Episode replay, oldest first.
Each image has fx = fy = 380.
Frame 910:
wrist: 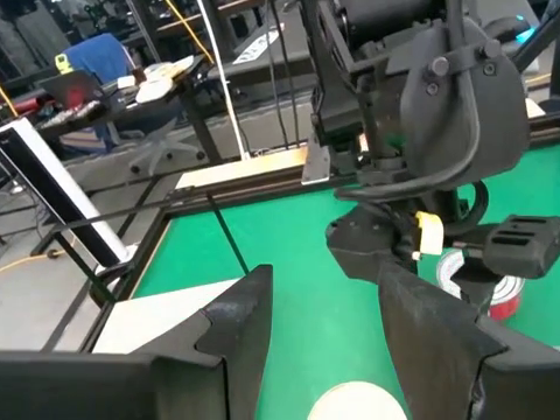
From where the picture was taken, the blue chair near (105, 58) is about 256.2 cm away.
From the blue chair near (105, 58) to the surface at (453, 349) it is 295.5 cm.
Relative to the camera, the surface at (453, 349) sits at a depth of 6.4 cm.
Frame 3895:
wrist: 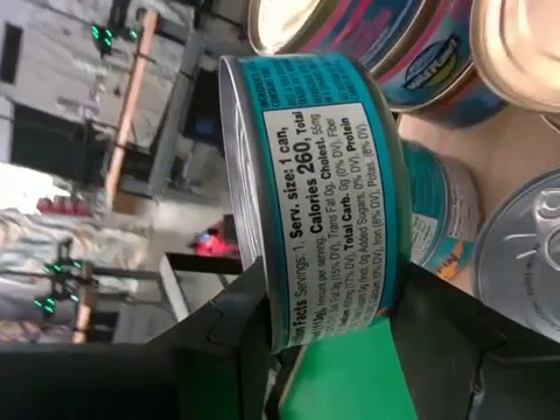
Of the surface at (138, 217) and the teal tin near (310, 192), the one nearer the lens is the teal tin near (310, 192).
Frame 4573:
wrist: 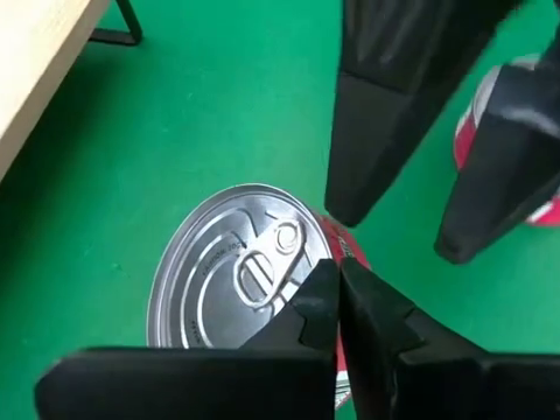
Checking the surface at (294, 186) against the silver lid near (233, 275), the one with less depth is the silver lid near (233, 275).
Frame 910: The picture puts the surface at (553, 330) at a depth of 35.1 cm.
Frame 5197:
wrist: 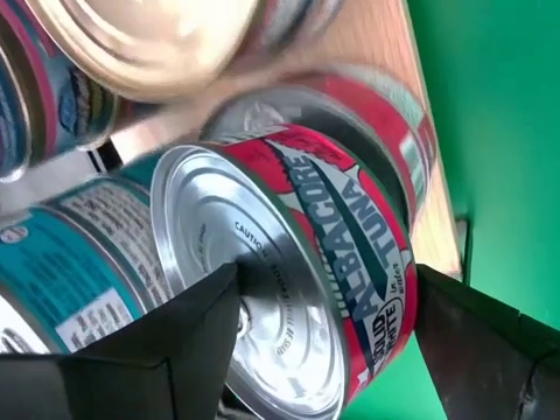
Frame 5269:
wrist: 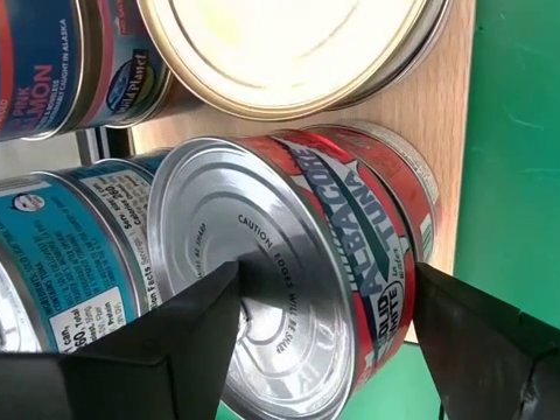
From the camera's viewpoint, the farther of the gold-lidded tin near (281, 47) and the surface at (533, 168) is the surface at (533, 168).
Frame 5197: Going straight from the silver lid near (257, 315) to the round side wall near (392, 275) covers 3.8 cm.
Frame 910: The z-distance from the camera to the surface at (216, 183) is 76.9 cm.
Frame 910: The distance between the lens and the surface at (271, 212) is 65.5 cm.
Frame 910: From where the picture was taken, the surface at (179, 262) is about 62.7 cm away.
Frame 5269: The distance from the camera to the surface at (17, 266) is 11.0 cm.
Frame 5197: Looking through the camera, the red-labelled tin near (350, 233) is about 8.6 cm away.
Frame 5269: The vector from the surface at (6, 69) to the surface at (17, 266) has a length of 5.6 cm.
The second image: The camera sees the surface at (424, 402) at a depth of 7.4 cm.
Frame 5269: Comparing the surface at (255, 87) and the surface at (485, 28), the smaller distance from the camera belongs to the surface at (255, 87).
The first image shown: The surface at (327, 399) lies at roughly 33.0 cm from the camera.
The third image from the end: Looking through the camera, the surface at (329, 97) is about 23.3 cm away.
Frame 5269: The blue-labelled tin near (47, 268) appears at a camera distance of 11.5 cm.
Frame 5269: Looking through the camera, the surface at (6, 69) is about 10.9 cm away.
